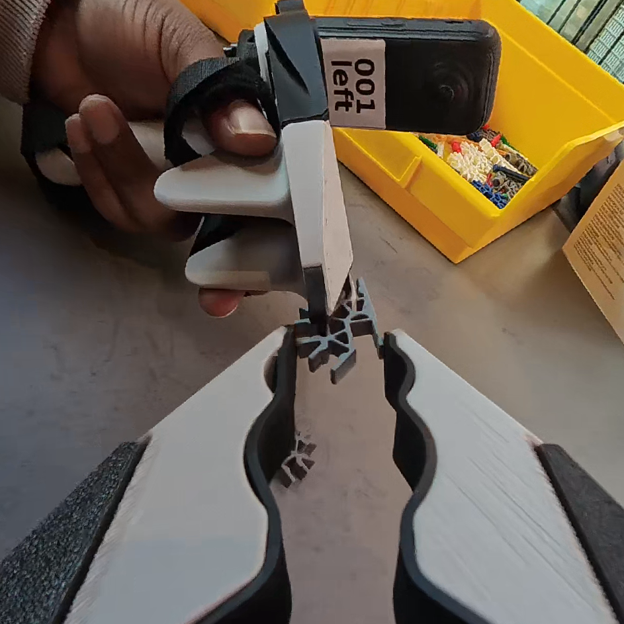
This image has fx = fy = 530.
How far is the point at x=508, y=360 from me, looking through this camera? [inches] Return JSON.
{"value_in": 12.6}
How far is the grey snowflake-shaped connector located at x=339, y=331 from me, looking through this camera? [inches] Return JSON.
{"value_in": 5.8}
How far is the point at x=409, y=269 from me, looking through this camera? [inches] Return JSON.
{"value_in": 13.6}
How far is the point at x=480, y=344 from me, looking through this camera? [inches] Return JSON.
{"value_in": 12.6}
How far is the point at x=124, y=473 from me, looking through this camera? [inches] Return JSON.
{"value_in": 3.5}
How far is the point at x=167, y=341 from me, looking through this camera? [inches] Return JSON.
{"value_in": 9.0}
